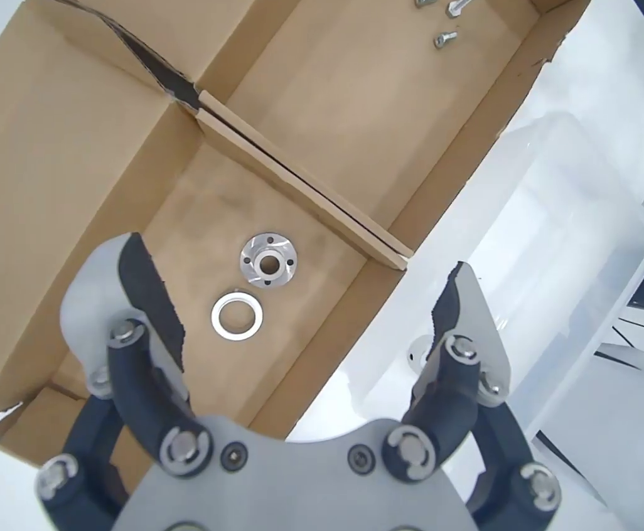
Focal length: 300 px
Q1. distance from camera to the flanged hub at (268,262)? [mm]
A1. 285

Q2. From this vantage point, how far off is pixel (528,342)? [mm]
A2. 402

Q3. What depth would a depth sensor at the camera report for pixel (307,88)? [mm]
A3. 269

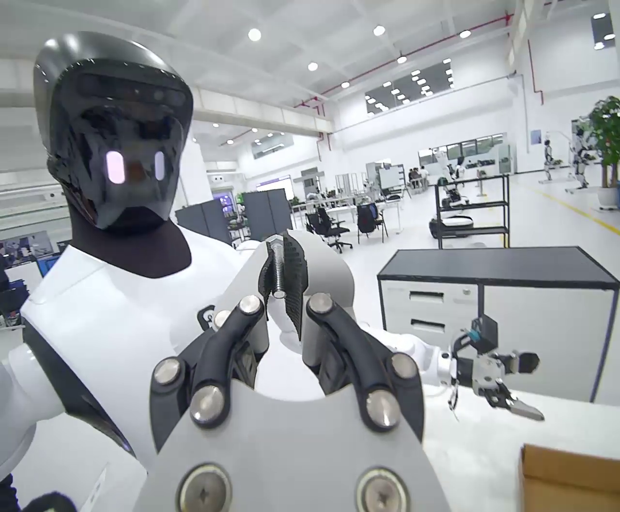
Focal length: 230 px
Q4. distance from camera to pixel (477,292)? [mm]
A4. 753

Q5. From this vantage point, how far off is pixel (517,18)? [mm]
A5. 3647

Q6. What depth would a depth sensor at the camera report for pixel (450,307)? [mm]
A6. 811

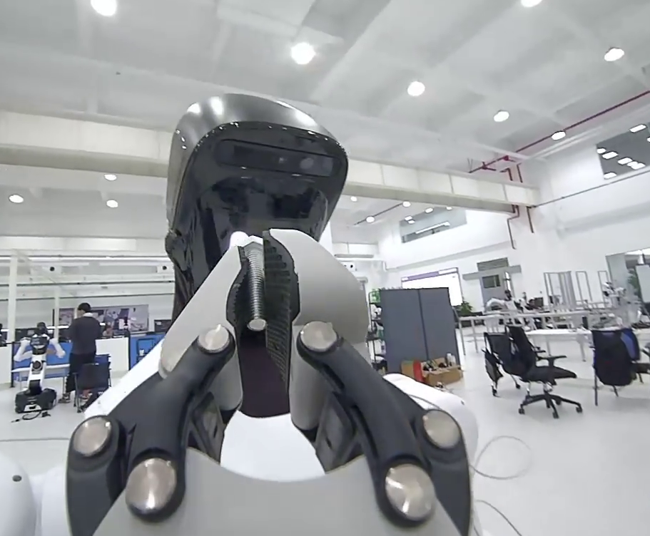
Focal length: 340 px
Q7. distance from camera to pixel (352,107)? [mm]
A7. 4577

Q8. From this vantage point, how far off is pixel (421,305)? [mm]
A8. 4021

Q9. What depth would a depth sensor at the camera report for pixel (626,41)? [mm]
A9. 3972

